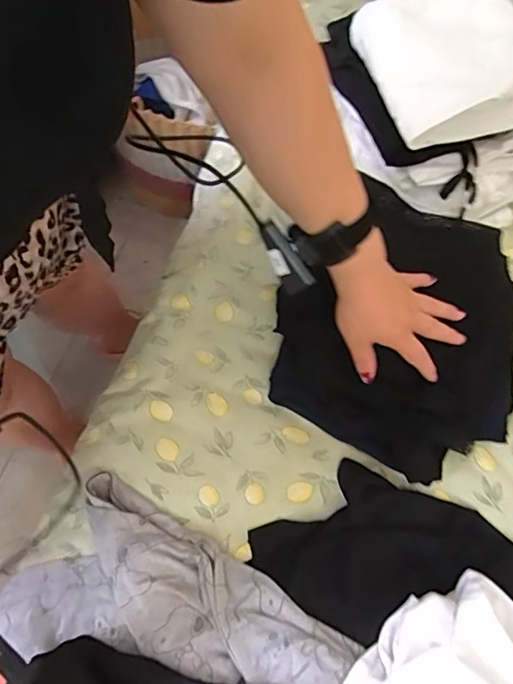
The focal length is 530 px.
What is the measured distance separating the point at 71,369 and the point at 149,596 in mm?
824

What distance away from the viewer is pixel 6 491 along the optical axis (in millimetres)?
1054

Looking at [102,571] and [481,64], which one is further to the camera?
[481,64]

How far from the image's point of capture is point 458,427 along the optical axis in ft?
1.778

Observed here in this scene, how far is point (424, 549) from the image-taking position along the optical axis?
0.541m

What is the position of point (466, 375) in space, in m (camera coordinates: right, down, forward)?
(0.223, 0.035, 0.554)

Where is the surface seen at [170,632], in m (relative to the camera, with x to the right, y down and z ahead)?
(-0.079, 0.266, 0.489)

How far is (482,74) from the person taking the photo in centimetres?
59.4

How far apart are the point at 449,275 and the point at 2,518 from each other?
934mm

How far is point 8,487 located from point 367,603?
810mm

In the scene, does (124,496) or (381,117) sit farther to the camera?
(381,117)

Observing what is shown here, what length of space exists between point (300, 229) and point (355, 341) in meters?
0.130

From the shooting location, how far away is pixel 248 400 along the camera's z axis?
0.612 meters

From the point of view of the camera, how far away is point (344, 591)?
513 millimetres

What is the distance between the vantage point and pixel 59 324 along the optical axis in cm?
90.5

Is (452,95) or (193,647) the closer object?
(193,647)

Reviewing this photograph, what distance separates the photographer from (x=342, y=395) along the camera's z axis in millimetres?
567

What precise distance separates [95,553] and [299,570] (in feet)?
0.672

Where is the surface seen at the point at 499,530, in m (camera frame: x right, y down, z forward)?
(0.262, 0.203, 0.564)

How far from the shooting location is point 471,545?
54.3 cm

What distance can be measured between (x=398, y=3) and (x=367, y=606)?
0.687 m

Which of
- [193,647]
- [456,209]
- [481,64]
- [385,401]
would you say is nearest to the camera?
[193,647]

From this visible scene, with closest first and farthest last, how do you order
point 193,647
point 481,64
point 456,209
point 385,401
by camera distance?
point 193,647
point 385,401
point 481,64
point 456,209
